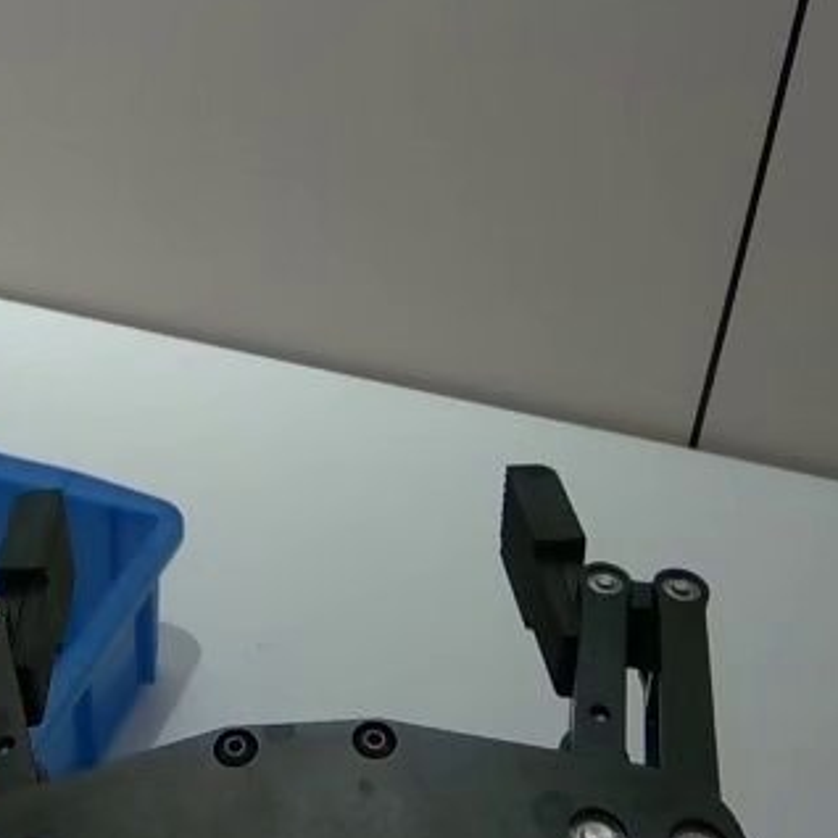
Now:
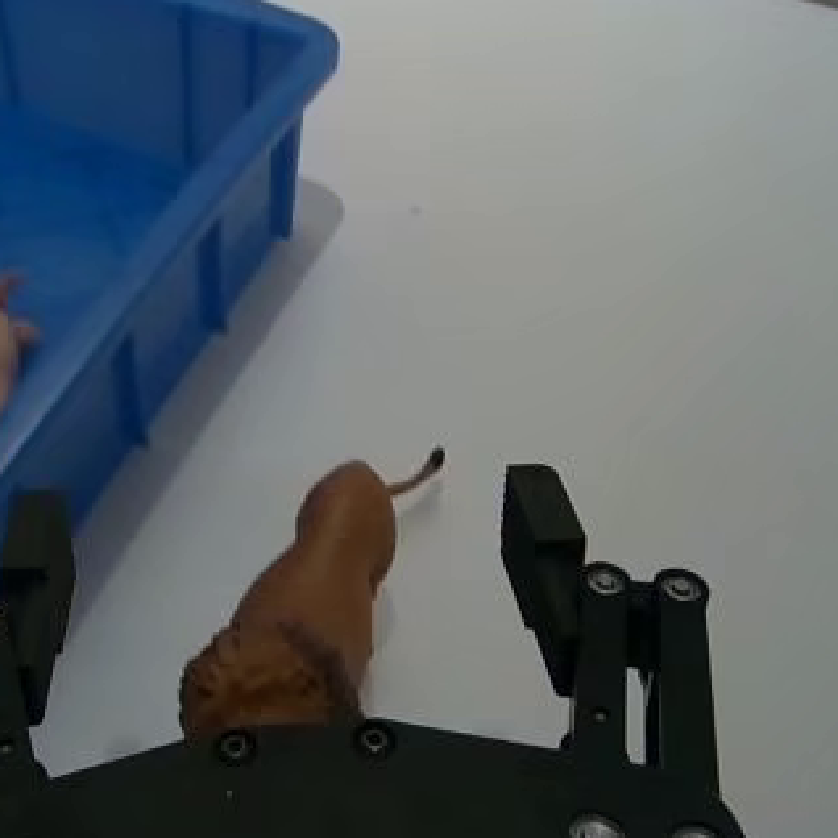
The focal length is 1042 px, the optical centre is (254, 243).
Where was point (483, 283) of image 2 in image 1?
[320, 711]
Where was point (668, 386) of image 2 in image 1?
hidden
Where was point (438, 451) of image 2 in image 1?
out of view
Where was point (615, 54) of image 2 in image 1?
[424, 486]
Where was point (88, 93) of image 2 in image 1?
out of view
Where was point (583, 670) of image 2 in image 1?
on the gripper
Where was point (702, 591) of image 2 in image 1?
on the gripper
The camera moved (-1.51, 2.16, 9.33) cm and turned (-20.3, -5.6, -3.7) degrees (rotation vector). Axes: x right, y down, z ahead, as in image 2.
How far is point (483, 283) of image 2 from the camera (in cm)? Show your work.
Same point in image 1: (320, 711)
Lens distortion: small
With the camera's turn undone = (320, 711) rotated by (20.3, 5.6, 3.7) degrees = (397, 322)
Disparity in x = 397 - 483 = -86 px
Pixels from centre = 397 - 254 = 143 px
Depth = (focal length * move right - pixels from centre * move ahead) / disparity = (1042 * (-1.51) - 143 * 9.33) / (-86) = (-1573.42 - 1334.19) / (-86) = -2907.61 / (-86) = 33.8 cm
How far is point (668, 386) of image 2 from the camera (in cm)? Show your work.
Same point in image 1: hidden, so can't triangulate
Estimated depth ~ 31.3 cm
